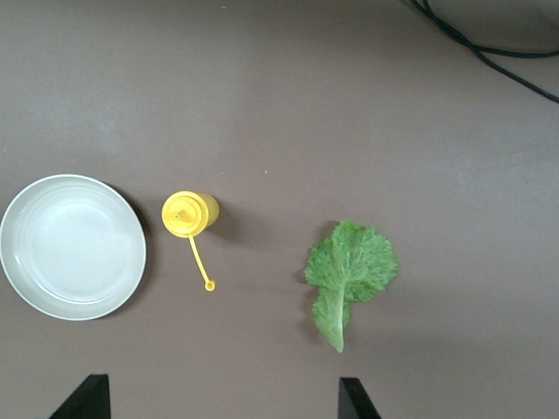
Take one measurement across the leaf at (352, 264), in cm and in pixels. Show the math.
True size ~ 14.3 cm
Edges: (314, 318), (375, 232)
Size in pixels = sqrt((375 - 314)**2 + (318 - 232)**2) = 105 px
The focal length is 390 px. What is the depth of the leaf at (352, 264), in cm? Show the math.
Depth = focal length * true size / size in pixels = 390 * 14.3 / 105 = 53.1 cm
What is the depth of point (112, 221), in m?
0.532
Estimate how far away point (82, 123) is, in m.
0.524
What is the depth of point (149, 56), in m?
0.512
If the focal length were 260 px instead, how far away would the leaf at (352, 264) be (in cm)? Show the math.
Depth = focal length * true size / size in pixels = 260 * 14.3 / 105 = 35.4 cm
